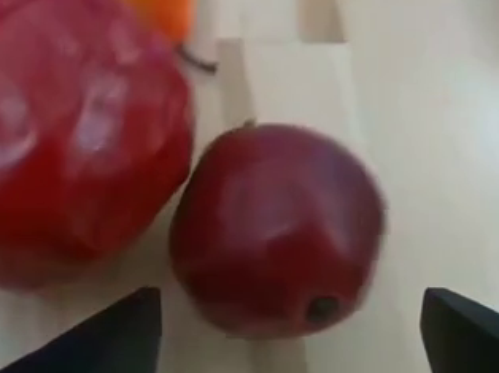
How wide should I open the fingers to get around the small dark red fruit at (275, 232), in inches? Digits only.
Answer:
1.6
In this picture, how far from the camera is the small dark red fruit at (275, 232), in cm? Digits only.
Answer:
9.3
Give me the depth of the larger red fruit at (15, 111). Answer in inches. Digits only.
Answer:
3.1
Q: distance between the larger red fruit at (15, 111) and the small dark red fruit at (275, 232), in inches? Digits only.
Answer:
1.9
